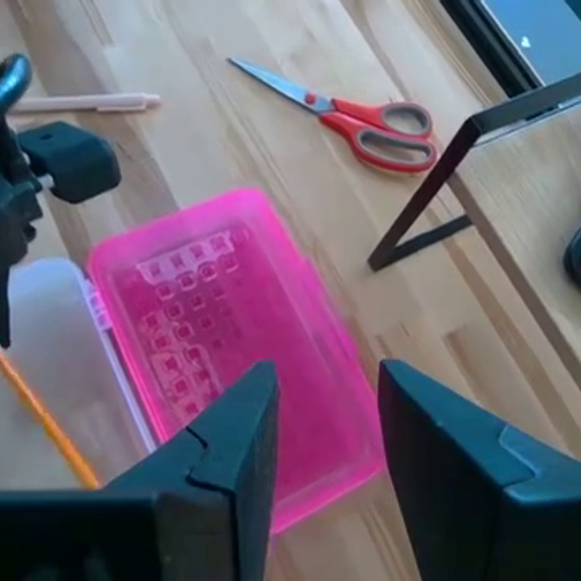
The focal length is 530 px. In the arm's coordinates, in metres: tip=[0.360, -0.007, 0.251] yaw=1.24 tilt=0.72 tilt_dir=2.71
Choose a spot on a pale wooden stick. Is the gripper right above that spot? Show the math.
Pale wooden stick: at (91, 104)
Spot straight below the gripper: (265, 454)
Error right in the image ≈ -0.146 m
Error up in the image ≈ 0.264 m
Image right, in the arm's axes = (cos(yaw), sin(yaw)) = (cos(1.24), sin(1.24)) = (0.325, 0.946)
Image up, in the arm's axes = (-sin(yaw), cos(yaw)) = (-0.946, 0.325)
Move = error right * image right + error up * image up = -0.146 * (0.325, 0.946) + 0.264 * (-0.946, 0.325) = (-0.297, -0.052) m
New position = tip + move = (0.360, -0.007) + (-0.297, -0.052) = (0.063, -0.059) m
Distance to move = sqrt((-0.297)^2 + (-0.052)^2) = 0.302 m
Lined up (within 0.02 m)? 0.302 >= 0.02, so no
